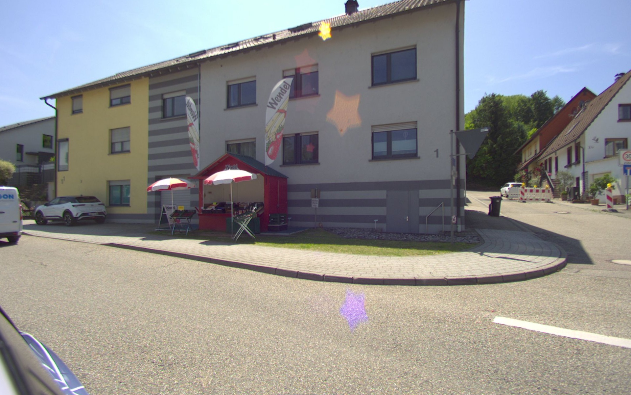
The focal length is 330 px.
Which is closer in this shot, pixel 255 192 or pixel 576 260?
pixel 576 260

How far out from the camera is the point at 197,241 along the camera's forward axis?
1062cm

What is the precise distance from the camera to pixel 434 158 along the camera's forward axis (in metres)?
11.6

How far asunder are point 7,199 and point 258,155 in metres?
8.67

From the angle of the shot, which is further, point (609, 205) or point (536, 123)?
point (536, 123)

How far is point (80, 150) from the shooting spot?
1987 centimetres

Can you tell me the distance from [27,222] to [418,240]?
41.6 ft

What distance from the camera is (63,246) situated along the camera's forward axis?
35.8 ft

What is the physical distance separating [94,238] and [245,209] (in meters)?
5.95

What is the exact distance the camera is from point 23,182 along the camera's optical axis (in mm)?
28036

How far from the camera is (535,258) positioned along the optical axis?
6.65 meters

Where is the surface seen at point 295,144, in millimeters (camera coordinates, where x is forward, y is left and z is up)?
(14030, 629, 2175)

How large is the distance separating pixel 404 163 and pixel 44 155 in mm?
38787

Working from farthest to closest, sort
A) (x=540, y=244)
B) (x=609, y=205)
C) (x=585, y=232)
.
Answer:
(x=609, y=205) > (x=585, y=232) > (x=540, y=244)

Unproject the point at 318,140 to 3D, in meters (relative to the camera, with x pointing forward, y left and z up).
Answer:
(15.84, -0.38, 2.64)

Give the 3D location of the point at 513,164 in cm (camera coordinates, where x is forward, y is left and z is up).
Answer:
(5331, -3298, 507)

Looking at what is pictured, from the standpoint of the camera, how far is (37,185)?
1123 inches

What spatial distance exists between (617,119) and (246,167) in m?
27.6

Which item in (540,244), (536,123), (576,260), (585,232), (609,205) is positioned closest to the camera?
(576,260)

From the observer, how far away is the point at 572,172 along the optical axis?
2715cm

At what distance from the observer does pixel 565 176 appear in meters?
26.9

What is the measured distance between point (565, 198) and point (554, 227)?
17.9 meters

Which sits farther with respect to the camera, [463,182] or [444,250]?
[463,182]
